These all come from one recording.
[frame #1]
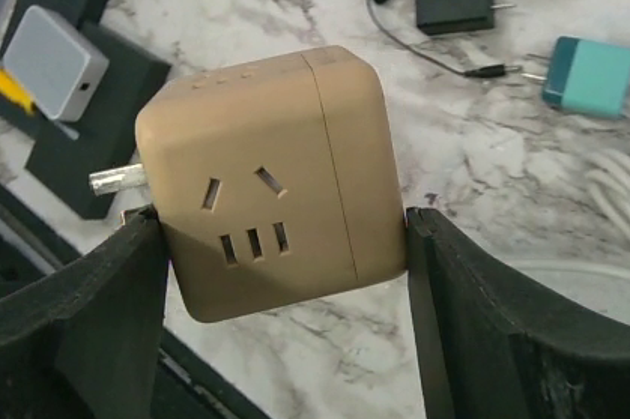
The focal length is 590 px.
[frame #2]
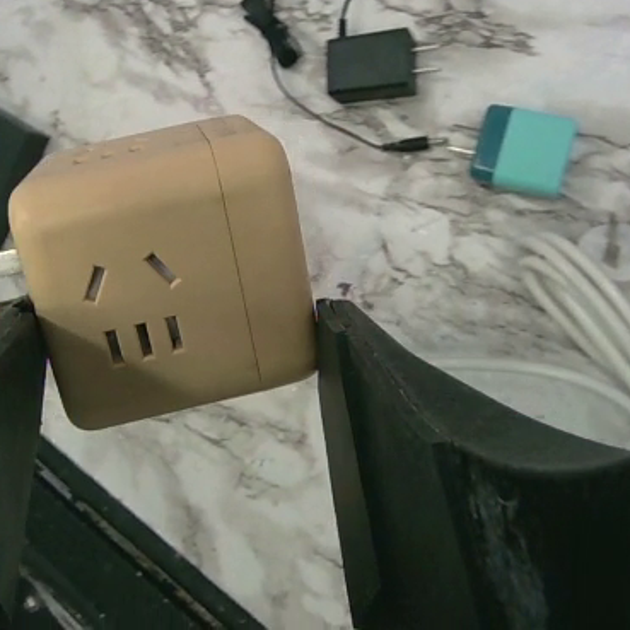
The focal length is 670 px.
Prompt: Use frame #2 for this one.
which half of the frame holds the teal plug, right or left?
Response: right

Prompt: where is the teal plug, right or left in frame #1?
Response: right

